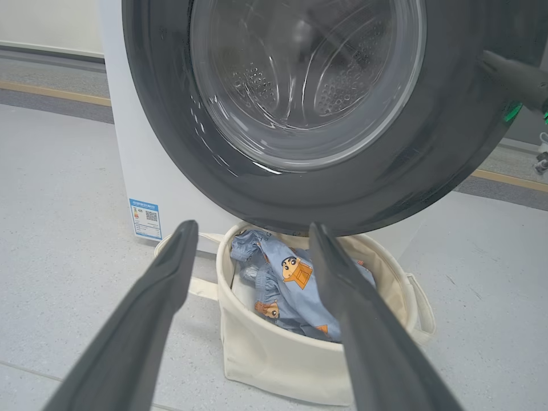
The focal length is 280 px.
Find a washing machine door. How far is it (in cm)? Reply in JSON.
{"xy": [156, 113], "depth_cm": 46.9}
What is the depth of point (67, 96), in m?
1.255
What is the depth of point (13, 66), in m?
1.370
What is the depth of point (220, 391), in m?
0.501
